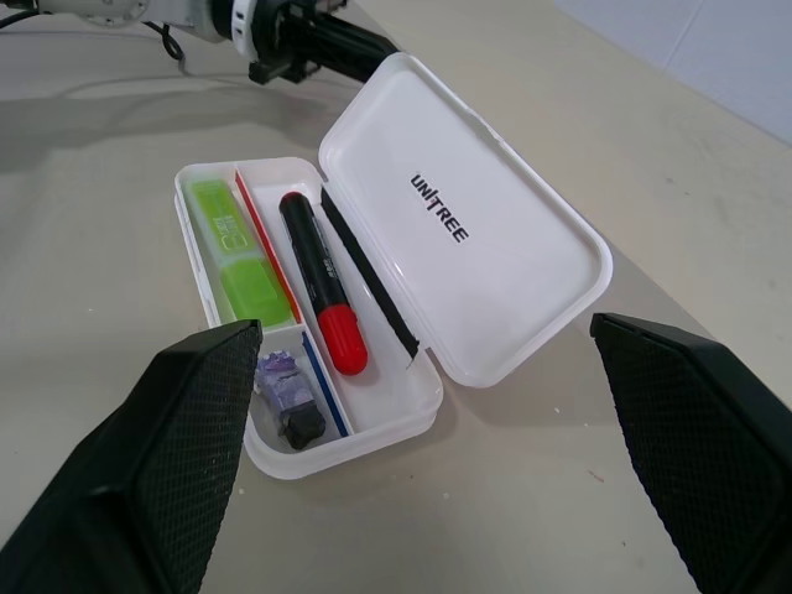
To pick up the red marker, how wide is it across?
1: 0.02 m
2: 0.03 m
1

how far away is the red marker from the small grey-purple stub
1: 0.04 m
2: 0.07 m
2

Which is closer to the camera if you compare the red marker and the small grey-purple stub?
1: the small grey-purple stub
2: the red marker
1

